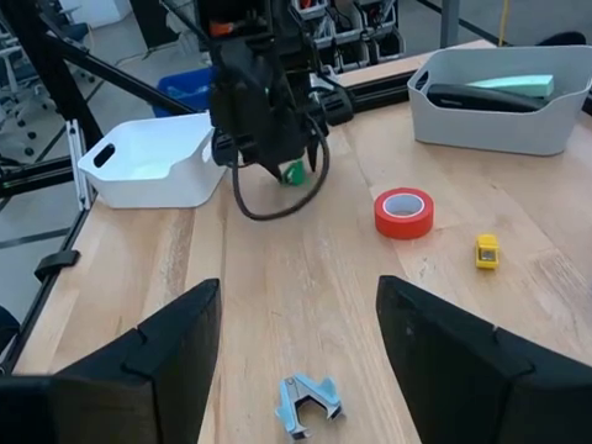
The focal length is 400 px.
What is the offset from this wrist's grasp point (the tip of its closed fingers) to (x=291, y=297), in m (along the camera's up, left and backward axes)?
(-0.058, 0.006, -0.297)

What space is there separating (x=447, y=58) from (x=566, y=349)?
443mm

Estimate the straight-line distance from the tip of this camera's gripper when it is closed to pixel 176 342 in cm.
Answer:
4.7

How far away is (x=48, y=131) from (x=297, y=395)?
386.1 cm

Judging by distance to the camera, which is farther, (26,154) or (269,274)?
(26,154)

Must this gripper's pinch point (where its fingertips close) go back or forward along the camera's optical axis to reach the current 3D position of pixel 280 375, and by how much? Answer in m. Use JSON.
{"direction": "forward", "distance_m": 0.234}

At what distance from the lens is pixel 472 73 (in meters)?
0.603

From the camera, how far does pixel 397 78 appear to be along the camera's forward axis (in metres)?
0.720

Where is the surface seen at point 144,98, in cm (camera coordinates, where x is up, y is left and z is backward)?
(20.1, 24.6, -62.8)

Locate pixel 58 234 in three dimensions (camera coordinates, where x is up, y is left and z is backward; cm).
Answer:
(-7.5, 138.7, -220.4)

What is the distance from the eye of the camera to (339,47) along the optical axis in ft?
7.357

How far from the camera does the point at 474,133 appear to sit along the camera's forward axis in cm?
52.6

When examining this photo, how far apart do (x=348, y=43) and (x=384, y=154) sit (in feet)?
6.190

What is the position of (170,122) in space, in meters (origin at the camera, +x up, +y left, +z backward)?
(0.159, 0.201, -0.625)

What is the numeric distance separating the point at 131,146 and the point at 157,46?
4312mm

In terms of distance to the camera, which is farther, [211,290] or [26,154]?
[26,154]

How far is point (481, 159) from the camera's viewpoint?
526 millimetres

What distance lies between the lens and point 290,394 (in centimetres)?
31.2

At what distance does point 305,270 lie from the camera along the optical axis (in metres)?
0.432

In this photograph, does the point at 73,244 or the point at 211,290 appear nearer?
the point at 211,290

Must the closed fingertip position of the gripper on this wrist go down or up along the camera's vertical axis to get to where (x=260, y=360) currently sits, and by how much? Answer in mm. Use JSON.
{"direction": "down", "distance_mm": 106}

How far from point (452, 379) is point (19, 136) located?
4.122m

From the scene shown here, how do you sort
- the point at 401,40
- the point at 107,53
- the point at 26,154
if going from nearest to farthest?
the point at 401,40, the point at 26,154, the point at 107,53

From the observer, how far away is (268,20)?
38.7 cm

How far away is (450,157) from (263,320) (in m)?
0.331

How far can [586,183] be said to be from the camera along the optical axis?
0.459 meters

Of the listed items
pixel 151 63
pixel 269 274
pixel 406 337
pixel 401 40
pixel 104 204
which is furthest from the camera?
pixel 151 63
